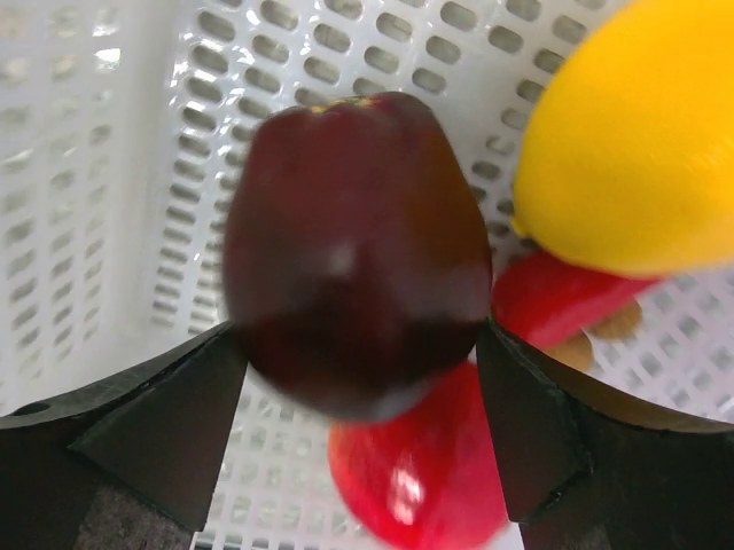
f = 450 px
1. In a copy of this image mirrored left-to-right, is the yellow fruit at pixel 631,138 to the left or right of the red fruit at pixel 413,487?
Left
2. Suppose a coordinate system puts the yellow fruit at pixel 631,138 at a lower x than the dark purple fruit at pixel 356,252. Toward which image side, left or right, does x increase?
Left
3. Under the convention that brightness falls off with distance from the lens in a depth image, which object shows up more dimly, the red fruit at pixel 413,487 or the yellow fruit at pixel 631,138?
The red fruit
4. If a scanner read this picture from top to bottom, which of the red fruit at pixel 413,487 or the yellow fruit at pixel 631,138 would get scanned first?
The yellow fruit
